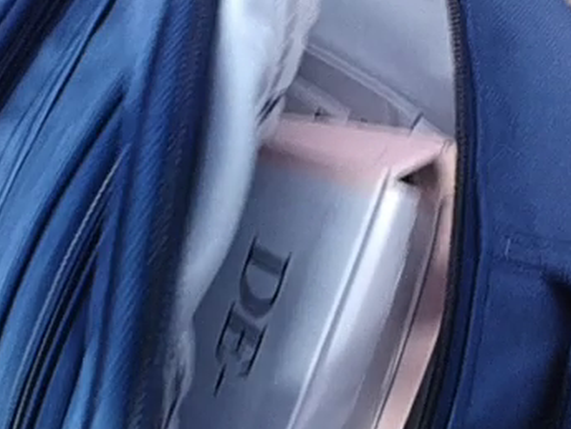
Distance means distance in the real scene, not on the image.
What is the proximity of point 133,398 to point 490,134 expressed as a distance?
0.280 feet

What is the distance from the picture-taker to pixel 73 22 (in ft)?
0.37

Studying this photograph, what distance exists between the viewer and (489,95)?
112 millimetres

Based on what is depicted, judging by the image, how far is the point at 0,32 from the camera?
108mm

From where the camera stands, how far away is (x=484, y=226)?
0.347ft

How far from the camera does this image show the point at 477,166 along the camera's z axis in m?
0.11

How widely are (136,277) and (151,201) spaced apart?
0.01 meters

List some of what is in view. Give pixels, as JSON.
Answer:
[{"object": "silver slab", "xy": [287, 378]}]

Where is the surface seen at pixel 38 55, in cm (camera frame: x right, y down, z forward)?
(-5.3, -3.6, 11.4)

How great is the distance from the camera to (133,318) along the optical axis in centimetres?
9.2

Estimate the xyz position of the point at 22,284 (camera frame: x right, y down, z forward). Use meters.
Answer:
(-0.051, 0.013, 0.101)

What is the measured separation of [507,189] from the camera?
108 mm

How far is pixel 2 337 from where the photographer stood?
0.333ft
